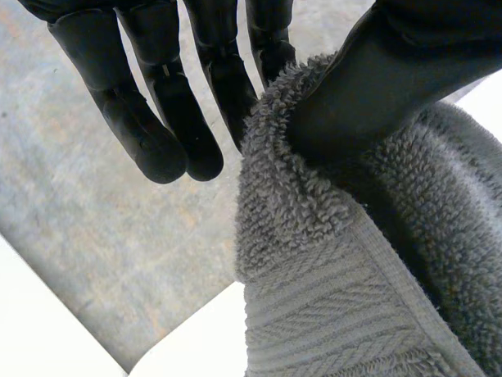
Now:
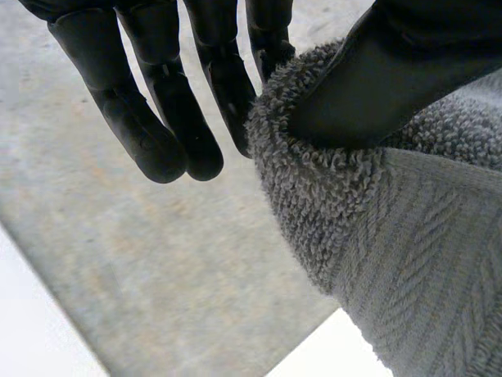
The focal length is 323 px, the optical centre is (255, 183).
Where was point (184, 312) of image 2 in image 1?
[136, 210]
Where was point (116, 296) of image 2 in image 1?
[46, 187]
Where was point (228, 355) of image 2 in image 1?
[189, 260]
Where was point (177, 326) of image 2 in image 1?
[126, 226]
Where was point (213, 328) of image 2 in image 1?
[171, 229]
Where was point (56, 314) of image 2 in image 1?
out of view
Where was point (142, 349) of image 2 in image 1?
[84, 251]
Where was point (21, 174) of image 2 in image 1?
out of view
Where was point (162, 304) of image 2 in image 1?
[107, 199]
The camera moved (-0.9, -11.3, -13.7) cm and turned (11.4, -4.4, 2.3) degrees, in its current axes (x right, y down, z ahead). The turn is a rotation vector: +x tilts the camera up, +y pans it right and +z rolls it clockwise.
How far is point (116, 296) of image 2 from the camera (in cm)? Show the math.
In image 1: (46, 187)
Lens distortion: small
Without the rotation = (46, 187) rotated by (-11.4, 4.4, -2.3) degrees = (77, 258)
Shift in x = 77 - 116 = -39 px
Pixels from centre = 77 - 255 = -178 px
Depth = (focal length × move right - pixels from centre × move ahead) / shift = (323 × (-0.9) - (-178) × (-13.7)) / (-39) = (-290.7 - 2438.6) / (-39) = -2729.3 / (-39) = 70.0 cm
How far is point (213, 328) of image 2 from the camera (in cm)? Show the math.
In image 1: (171, 229)
Lens distortion: small
Without the rotation = (171, 229) rotated by (-11.4, 4.4, -2.3) degrees = (197, 299)
Shift in y = 299 - 328 = -29 px
Pixels from centre = 299 - 183 = 116 px
Depth = (focal length × move down - pixels from centre × move ahead) / shift = (323 × (-11.3) - 116 × (-13.7)) / (-29) = (-3649.9 - (-1589.2)) / (-29) = -2060.7 / (-29) = 71.1 cm
